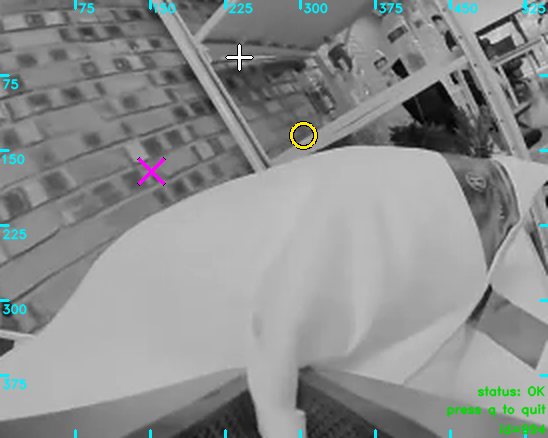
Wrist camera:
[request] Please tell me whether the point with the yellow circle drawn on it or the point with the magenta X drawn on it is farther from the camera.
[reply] point with the yellow circle drawn on it
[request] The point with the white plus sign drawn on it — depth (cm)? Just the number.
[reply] 101
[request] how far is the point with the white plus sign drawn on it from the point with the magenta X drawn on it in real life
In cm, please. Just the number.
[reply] 60
